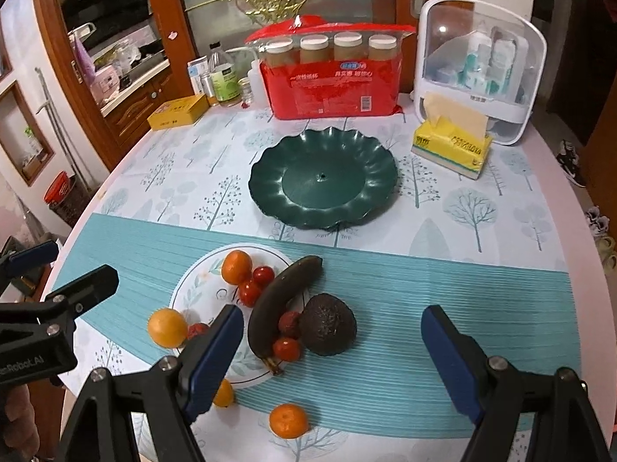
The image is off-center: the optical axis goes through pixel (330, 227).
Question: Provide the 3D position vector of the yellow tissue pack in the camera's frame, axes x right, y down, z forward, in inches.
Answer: (8.1, -5.8, 16.1)

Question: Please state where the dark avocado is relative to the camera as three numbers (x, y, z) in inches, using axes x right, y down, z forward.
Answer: (-0.2, 3.4, 9.9)

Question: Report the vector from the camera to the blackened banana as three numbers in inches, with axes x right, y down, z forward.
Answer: (-2.2, 2.9, 11.7)

